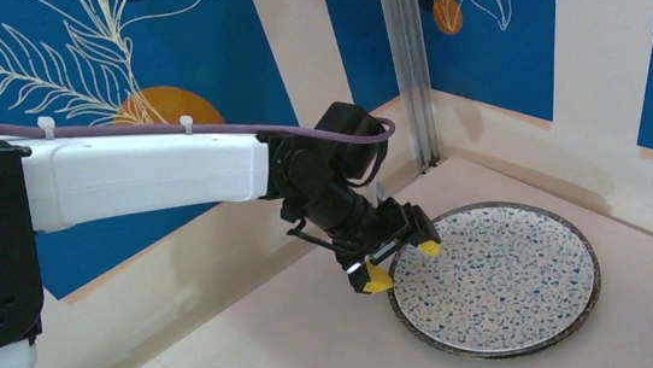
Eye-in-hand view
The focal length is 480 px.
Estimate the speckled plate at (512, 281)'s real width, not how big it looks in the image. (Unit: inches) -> Roughly 10.2 inches.
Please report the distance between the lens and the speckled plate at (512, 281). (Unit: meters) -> I'd say 0.610 meters.
